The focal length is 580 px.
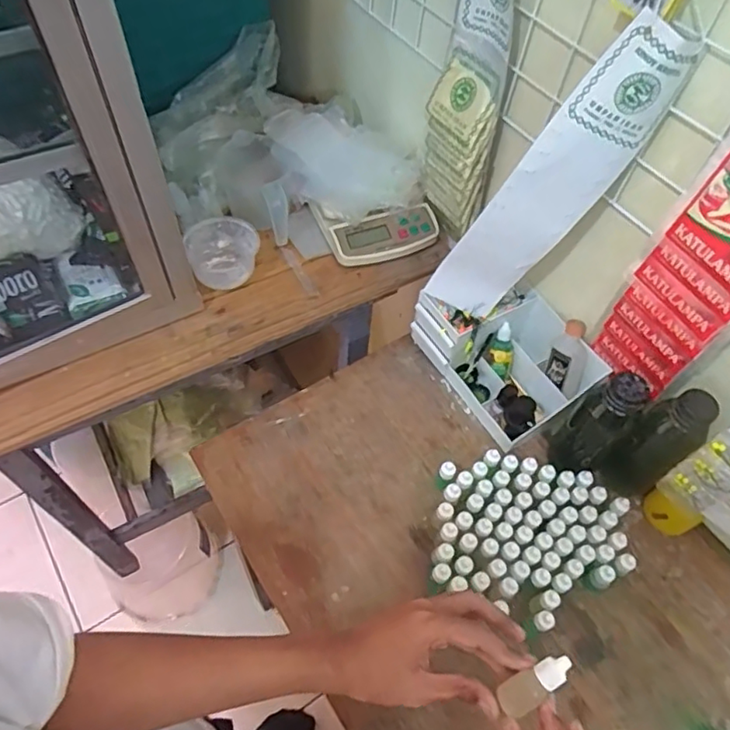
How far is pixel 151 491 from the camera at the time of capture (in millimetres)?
1087

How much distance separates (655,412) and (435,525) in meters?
0.281

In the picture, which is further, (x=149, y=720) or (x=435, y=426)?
(x=435, y=426)

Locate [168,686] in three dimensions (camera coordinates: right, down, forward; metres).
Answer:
(-0.138, 0.226, 0.408)

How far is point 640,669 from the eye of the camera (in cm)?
63.4

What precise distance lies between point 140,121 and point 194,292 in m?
0.241

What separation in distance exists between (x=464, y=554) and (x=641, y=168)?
0.443 m

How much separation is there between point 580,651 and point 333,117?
763 mm

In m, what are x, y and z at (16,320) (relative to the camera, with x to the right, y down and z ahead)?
(-0.394, -0.051, 0.657)

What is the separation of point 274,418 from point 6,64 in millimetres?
521

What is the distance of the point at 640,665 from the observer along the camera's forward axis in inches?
25.03

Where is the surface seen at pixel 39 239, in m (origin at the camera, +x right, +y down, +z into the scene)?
(-0.379, -0.146, 0.676)

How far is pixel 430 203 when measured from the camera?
835 millimetres

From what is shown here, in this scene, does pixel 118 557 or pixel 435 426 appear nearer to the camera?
pixel 435 426

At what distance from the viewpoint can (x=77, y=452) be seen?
1.304 m

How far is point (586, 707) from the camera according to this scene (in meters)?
0.604

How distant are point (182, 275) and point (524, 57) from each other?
1.509ft

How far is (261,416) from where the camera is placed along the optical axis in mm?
772

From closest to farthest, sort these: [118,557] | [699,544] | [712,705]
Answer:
[712,705], [699,544], [118,557]

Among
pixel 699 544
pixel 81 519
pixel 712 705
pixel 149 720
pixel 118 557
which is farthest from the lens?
pixel 118 557

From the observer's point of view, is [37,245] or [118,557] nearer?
[37,245]

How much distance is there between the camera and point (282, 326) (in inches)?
29.79

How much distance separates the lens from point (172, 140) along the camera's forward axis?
792mm
